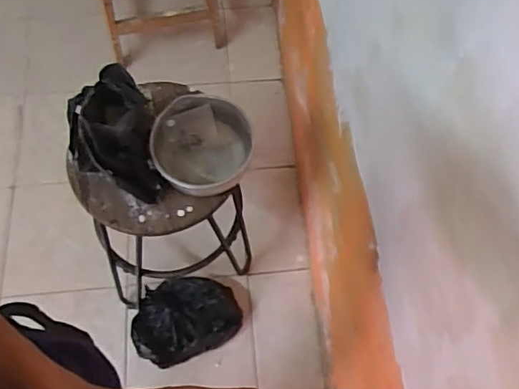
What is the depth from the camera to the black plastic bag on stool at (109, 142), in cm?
89.6
